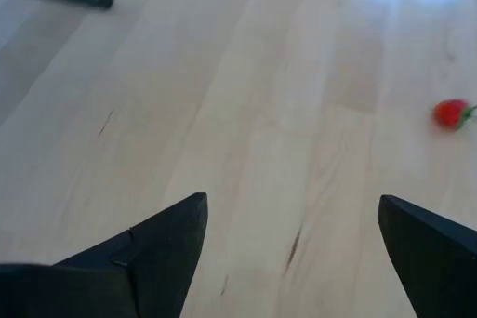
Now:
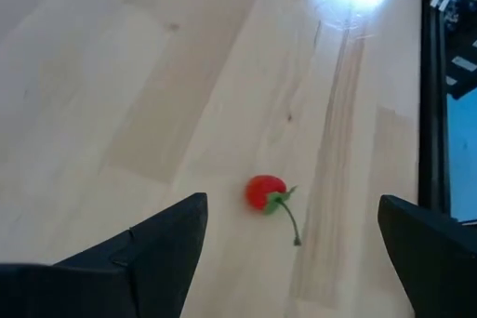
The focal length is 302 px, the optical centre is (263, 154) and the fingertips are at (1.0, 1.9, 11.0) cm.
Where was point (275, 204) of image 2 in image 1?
[464, 118]
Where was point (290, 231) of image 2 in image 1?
out of view
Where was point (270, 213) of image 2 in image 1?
[460, 127]
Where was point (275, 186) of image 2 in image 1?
[465, 104]
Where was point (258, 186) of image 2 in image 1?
[447, 108]
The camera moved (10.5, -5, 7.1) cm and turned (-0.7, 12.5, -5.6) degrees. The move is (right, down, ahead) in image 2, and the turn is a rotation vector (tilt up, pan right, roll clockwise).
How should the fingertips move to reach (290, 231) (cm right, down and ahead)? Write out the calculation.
Match in image 1: out of view, so can't triangulate
Depth ≈ 20.6 cm
Right of the camera = (x - centre x) · depth / focal length = (290 - 263) · 20.6 / 302 = 1.8 cm
Down from the camera = (y - centre y) · depth / focal length = (231 - 154) · 20.6 / 302 = 5.3 cm
Offset = (right, down, depth) - fingertips = (1.8, 5.3, 20.6) - (1.0, 1.9, 11.0) = (0.8, 3.4, 9.6) cm
Between the fingers? no
